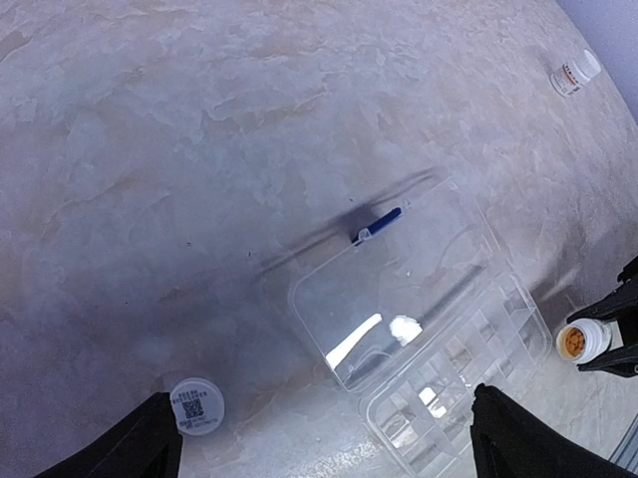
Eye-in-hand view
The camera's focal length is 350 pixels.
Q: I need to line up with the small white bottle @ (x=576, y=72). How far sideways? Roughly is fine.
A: It comes to 28 cm right.
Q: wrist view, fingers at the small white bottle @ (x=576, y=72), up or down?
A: Up from the camera's view.
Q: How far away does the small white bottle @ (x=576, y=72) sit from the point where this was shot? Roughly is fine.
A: Close to 28 cm.
